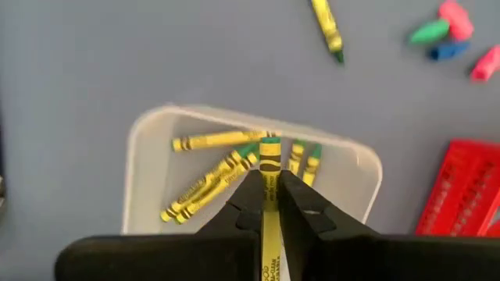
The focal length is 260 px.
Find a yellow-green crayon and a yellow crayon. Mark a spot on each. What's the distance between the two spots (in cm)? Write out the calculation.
Yellow-green crayon: at (231, 160), depth ≈ 18.3 cm
Yellow crayon: at (237, 136), depth ≈ 17.8 cm
Offset in the image plane ≈ 1.7 cm
Depth offset = 18.3 − 17.8 = 0.5 cm
Distance = √(offset in the image plane² + depth offset²) = √(1.7² + 0.5²) = 1.8 cm
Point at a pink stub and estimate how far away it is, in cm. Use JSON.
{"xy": [488, 63], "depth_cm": 17.3}
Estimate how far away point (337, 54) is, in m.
0.170
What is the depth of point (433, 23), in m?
0.164
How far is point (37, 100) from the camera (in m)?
0.170
